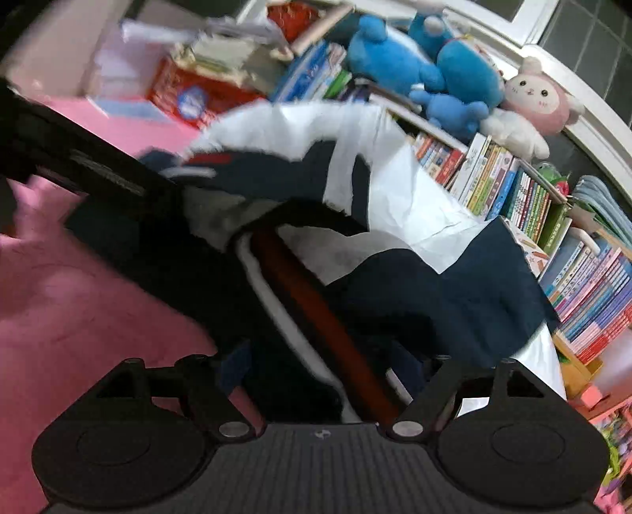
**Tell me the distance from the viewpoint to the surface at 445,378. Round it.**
8 cm

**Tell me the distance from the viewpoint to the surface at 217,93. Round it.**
49 cm

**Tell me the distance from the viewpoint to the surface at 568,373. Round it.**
39 cm

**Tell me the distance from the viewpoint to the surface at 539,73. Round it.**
39 cm

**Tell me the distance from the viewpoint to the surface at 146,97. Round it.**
55 cm

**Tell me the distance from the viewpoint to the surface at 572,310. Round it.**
41 cm

